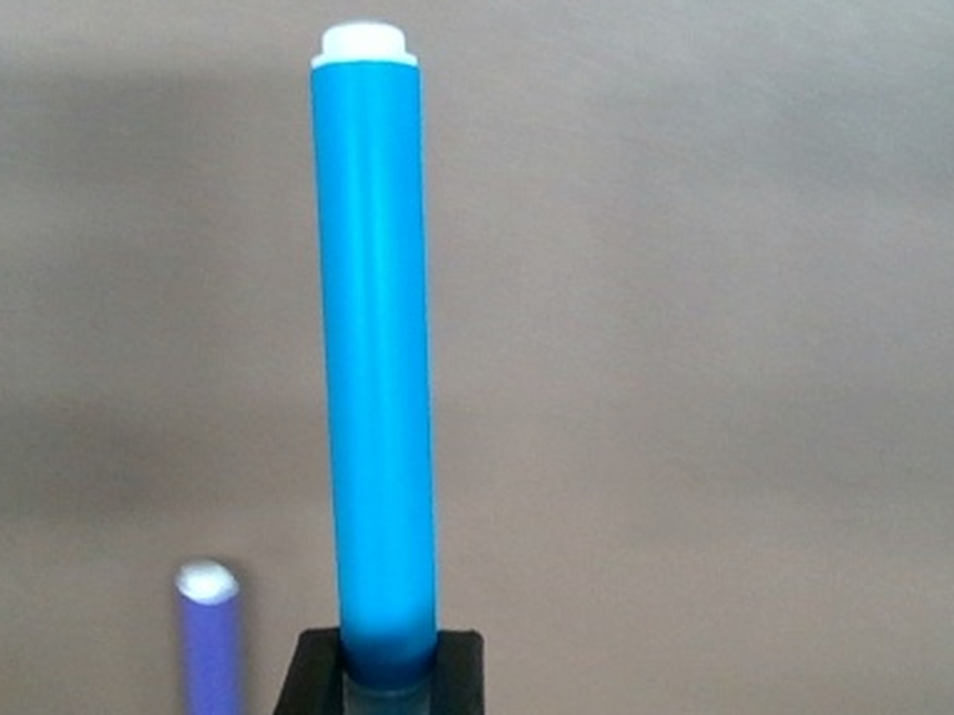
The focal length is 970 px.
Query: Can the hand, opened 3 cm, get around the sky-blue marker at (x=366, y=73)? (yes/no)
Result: Yes
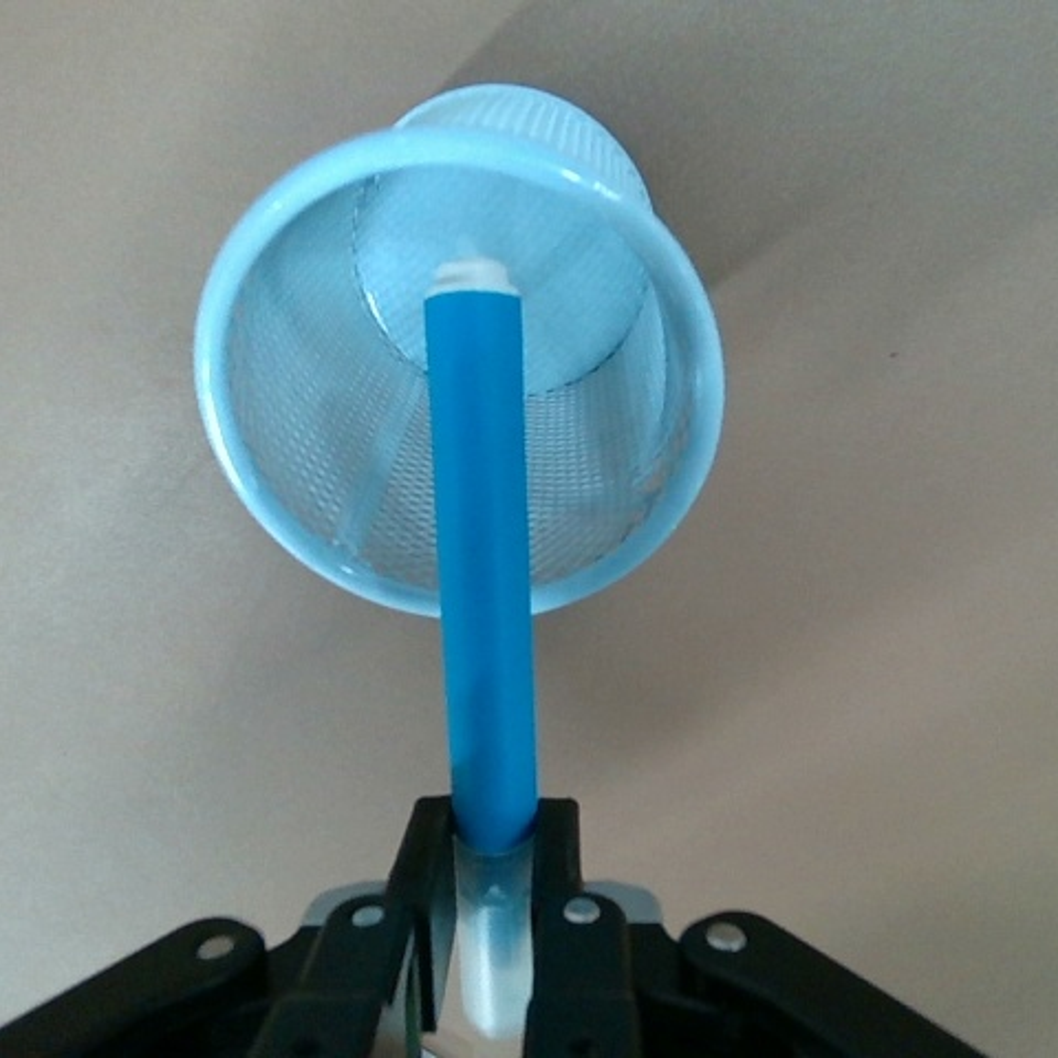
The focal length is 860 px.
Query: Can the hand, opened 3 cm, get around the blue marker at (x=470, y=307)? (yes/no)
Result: Yes
